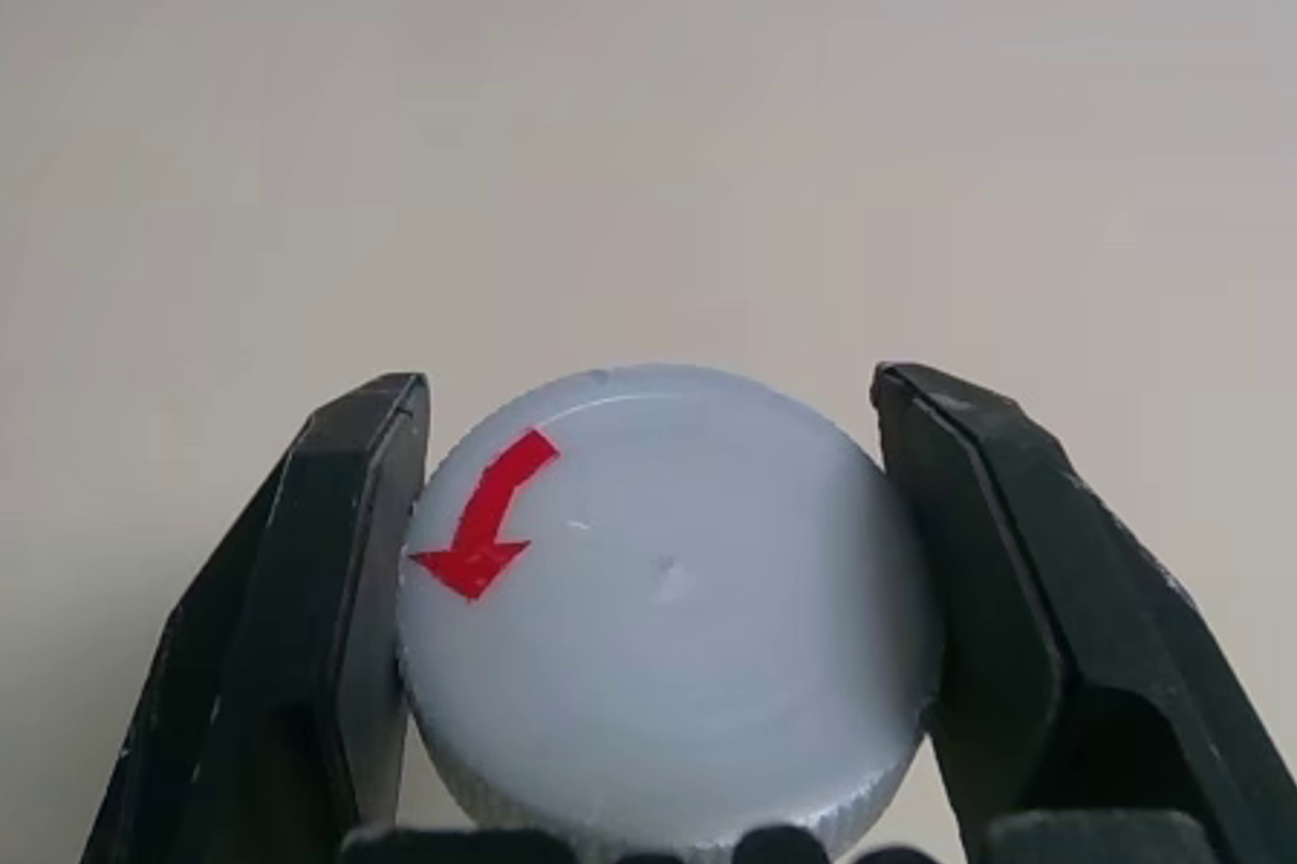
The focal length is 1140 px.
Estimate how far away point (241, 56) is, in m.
0.42
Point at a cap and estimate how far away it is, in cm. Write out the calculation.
Location: (697, 663)
Endpoints: (400, 624), (934, 624)
Apparent size = 934 - 400 = 534 px
Physical size ≈ 4.8 cm
Distance = focal length · physical size / apparent size = 1140 · 4.8 / 534 = 10.2 cm
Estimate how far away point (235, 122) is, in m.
0.39
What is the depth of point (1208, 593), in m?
0.24
